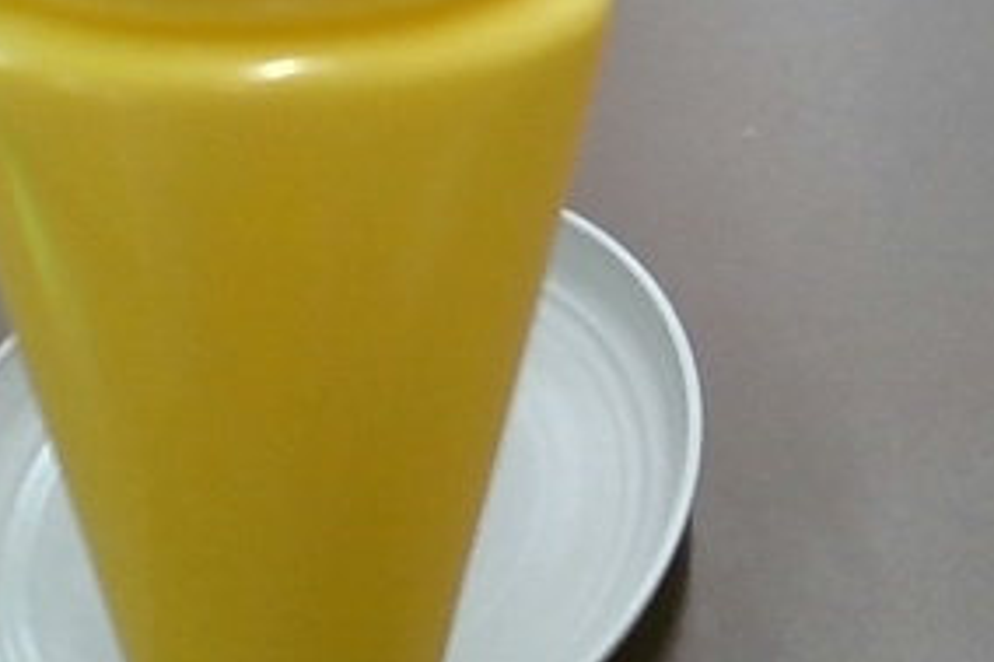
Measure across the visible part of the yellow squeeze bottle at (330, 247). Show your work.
Physical size ≈ 3.6 cm
Edges: (19, 337), (565, 181)
Apparent size = √((565 - 19)² + (337 - 181)²) = 568 px
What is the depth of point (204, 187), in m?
0.078
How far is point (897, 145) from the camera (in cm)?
40.1
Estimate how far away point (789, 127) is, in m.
0.418
